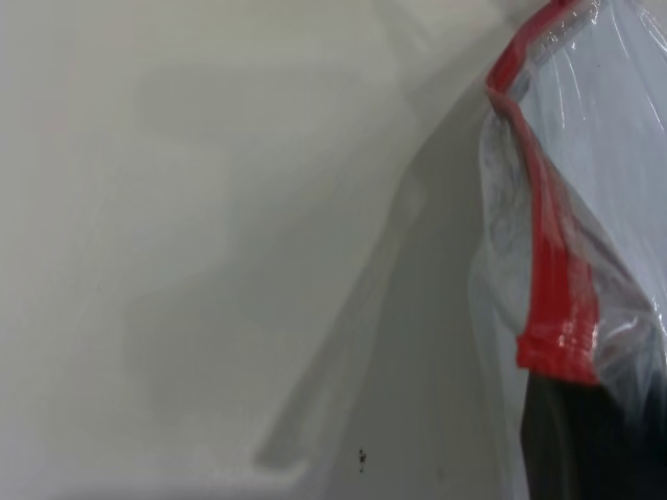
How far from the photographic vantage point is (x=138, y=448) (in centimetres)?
20.2

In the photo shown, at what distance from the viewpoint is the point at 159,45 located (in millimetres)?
257

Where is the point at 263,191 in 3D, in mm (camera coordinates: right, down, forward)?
(-30, -25, 243)

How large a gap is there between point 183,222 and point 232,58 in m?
0.076

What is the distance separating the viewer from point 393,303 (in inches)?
9.19

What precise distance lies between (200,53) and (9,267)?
111mm

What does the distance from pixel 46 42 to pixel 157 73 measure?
4.2 centimetres

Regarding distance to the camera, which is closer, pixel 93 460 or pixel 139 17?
pixel 93 460

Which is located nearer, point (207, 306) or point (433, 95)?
point (207, 306)

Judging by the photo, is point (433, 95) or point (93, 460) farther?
point (433, 95)

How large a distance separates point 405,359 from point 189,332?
0.076 m

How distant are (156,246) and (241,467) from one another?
8.2 centimetres

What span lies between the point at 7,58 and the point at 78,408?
13.4 centimetres

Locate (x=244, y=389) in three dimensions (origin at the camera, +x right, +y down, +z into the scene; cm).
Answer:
(-3.2, 4.4, 21.3)

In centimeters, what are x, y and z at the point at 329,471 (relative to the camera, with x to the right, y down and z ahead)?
(-0.3, 6.9, 20.7)

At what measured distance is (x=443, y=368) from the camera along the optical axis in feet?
0.750

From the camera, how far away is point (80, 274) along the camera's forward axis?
0.219 meters

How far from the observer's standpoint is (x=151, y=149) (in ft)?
0.790

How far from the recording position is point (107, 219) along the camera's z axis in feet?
0.746

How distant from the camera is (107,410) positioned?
205 mm

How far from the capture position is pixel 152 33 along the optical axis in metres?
0.258
